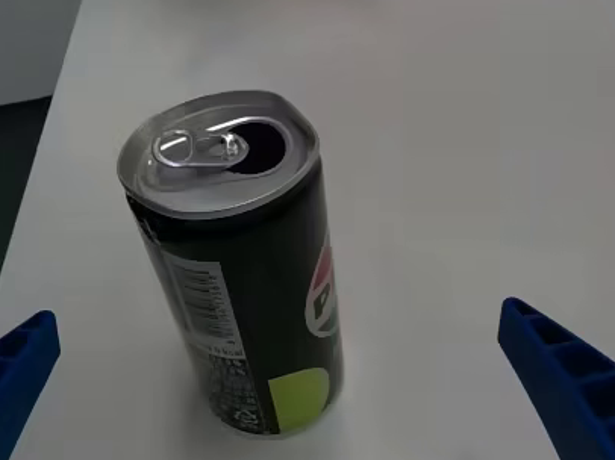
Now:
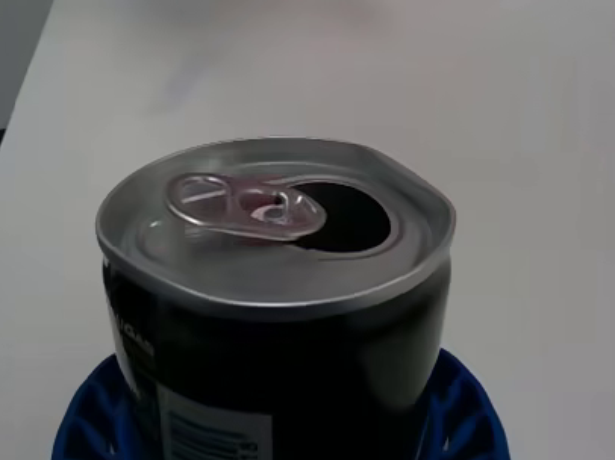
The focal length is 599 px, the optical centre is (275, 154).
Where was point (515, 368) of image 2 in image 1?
[444, 254]
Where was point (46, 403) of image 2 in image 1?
[103, 276]
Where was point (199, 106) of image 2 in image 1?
[216, 69]
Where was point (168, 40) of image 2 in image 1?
[190, 14]
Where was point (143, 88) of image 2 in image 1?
[169, 54]
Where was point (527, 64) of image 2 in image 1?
[492, 36]
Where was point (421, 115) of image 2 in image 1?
[398, 77]
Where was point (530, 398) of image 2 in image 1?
[451, 273]
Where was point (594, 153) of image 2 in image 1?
[533, 107]
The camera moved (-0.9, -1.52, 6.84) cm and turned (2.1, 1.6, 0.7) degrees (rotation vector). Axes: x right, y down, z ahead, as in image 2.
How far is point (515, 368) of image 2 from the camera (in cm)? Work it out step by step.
Same point in image 1: (444, 254)
Lens distortion: small
With the camera's turn undone = (444, 254) rotated by (-2.1, -1.6, -0.7) degrees = (428, 274)
Disparity in y = 274 − 368 = -94 px
Pixels from centre = 274 − 154 = 120 px
Depth = (focal length × move down − pixels from centre × move ahead) ÷ disparity = (599 × (-1.52) − 120 × 6.84) ÷ (-94) = (-910.48 − 820.8) ÷ (-94) = -1731.28 ÷ (-94) = 18.4 cm
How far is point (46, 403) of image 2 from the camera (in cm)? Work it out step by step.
Same point in image 1: (103, 276)
Lens distortion: small
With the camera's turn undone = (103, 276) rotated by (-2.1, -1.6, -0.7) degrees = (85, 302)
Disparity in y = 302 − 403 = -101 px
Pixels from centre = 302 − 154 = 148 px
Depth = (focal length × move down − pixels from centre × move ahead) ÷ disparity = (599 × (-1.52) − 148 × 6.84) ÷ (-101) = (-910.48 − 1012.32) ÷ (-101) = -1922.8 ÷ (-101) = 19.0 cm
